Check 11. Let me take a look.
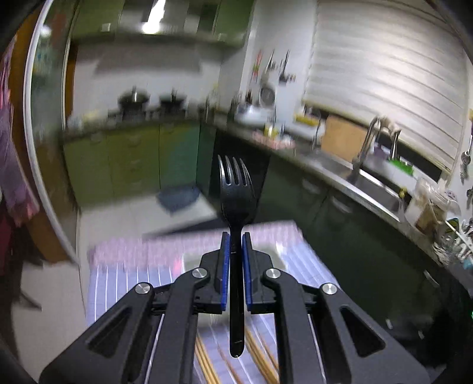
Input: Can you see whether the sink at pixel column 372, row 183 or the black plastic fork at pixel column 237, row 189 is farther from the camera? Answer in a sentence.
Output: Of the sink at pixel column 372, row 183 and the black plastic fork at pixel column 237, row 189, the more distant from the viewpoint is the sink.
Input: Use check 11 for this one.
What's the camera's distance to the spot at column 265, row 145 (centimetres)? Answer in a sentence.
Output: Seen from the camera, the spot at column 265, row 145 lies at a depth of 103.6 cm.
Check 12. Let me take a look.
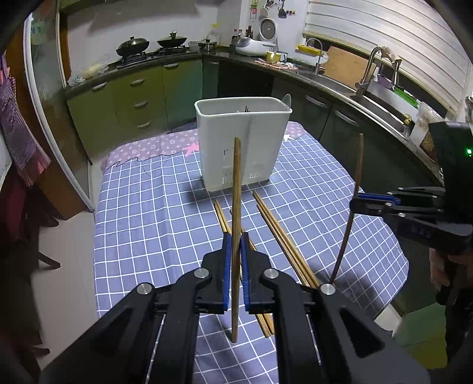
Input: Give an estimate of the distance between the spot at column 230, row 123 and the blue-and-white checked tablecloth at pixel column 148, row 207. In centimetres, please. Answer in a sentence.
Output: The actual distance between the spot at column 230, row 123 and the blue-and-white checked tablecloth at pixel column 148, row 207 is close to 20.8 cm.
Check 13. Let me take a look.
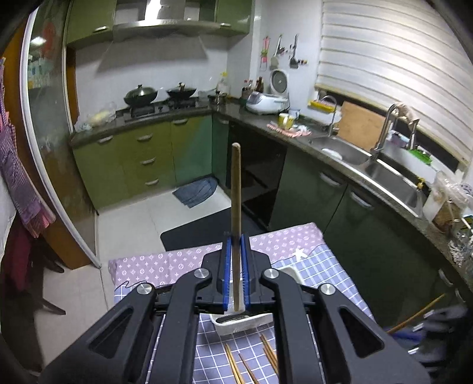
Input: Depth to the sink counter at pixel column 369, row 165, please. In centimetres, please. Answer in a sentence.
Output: The sink counter at pixel column 369, row 165 lies at roughly 80.4 cm from the camera.
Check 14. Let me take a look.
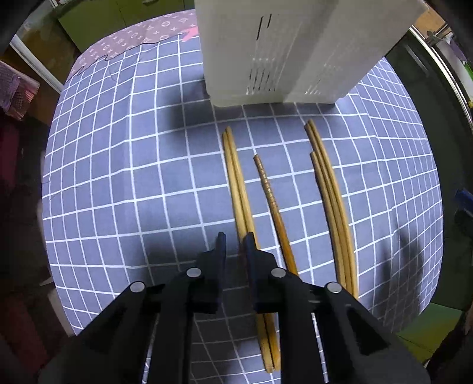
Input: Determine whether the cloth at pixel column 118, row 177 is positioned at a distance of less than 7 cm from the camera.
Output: No
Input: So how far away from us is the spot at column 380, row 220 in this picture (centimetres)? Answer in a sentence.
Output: The spot at column 380, row 220 lies at roughly 14.4 cm from the camera.
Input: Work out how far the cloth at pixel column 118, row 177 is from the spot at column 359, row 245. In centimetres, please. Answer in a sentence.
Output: The straight-line distance between the cloth at pixel column 118, row 177 and the spot at column 359, row 245 is 23.1 cm.
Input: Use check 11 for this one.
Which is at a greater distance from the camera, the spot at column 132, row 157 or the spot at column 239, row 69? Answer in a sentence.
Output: When the spot at column 132, row 157 and the spot at column 239, row 69 are compared by camera distance, the farther is the spot at column 239, row 69.
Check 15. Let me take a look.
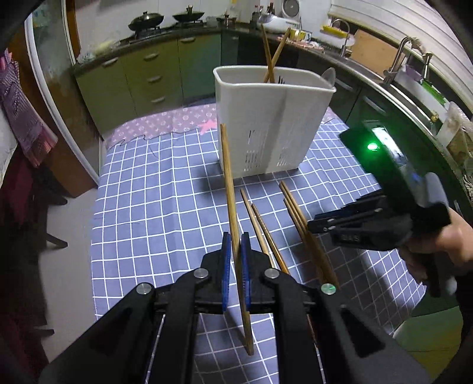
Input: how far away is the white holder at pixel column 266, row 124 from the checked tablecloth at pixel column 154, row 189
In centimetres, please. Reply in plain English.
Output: Straight-line distance, the checked tablecloth at pixel column 154, row 189 to the white holder at pixel column 266, row 124: 19.3 cm.
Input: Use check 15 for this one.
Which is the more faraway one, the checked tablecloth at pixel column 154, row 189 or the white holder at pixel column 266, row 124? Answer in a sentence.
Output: Of the checked tablecloth at pixel column 154, row 189 and the white holder at pixel column 266, row 124, the more distant from the viewpoint is the checked tablecloth.
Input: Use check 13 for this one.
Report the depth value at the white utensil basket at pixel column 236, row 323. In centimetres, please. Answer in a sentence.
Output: The range from the camera to the white utensil basket at pixel column 236, row 323 is 19.5 cm.
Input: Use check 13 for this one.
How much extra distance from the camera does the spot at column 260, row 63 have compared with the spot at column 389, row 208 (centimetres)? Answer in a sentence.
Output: With the spot at column 389, row 208 set to zero depth, the spot at column 260, row 63 sits at 97.3 cm.
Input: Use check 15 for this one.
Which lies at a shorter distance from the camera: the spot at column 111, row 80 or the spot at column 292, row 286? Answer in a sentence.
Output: Out of the spot at column 111, row 80 and the spot at column 292, row 286, closest to the camera is the spot at column 292, row 286.
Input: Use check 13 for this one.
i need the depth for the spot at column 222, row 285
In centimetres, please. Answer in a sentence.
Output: The range from the camera to the spot at column 222, row 285 is 7.5 cm.
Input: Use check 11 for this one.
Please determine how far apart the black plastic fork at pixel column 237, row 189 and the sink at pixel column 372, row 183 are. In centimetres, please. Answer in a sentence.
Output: A string stretched from the black plastic fork at pixel column 237, row 189 to the sink at pixel column 372, row 183 would measure 112.1 cm.
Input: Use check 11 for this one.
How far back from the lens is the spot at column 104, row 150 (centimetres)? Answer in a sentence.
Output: The spot at column 104, row 150 is at a depth of 117.5 cm.
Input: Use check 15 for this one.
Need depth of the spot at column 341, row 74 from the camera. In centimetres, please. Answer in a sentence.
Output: From the lens, the spot at column 341, row 74 is about 59.5 cm away.
